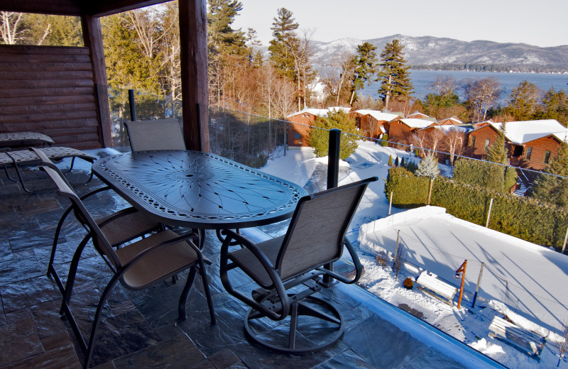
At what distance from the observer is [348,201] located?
4.99ft

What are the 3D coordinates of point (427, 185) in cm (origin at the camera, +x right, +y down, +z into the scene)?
(230, 2, 604)

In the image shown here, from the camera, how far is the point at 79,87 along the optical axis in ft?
20.0

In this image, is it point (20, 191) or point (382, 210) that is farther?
point (382, 210)

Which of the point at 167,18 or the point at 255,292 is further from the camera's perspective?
the point at 167,18

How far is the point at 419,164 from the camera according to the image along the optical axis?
4.22 m

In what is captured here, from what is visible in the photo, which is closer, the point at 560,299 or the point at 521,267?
the point at 521,267

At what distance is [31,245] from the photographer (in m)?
2.73

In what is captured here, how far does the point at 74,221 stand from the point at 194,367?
2.20 m

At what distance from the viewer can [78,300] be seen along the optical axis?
206cm

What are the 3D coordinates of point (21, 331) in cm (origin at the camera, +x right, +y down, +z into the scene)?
(-124, 69, 179)

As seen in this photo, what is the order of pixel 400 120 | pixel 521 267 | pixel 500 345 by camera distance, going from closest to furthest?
1. pixel 521 267
2. pixel 500 345
3. pixel 400 120

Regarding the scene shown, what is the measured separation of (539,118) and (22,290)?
38.2m

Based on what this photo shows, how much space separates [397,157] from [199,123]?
1.94 metres

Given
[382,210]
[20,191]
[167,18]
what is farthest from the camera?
[167,18]

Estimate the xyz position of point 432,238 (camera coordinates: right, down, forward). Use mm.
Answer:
(4698, 1724, 12000)

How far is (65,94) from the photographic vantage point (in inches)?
237

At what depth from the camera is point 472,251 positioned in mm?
8008

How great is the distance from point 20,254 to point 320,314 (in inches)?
83.5

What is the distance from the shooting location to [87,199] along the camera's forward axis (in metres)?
3.85

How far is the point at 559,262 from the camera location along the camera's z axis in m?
6.19

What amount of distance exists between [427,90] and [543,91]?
34.2ft

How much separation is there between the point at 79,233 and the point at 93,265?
0.64 metres
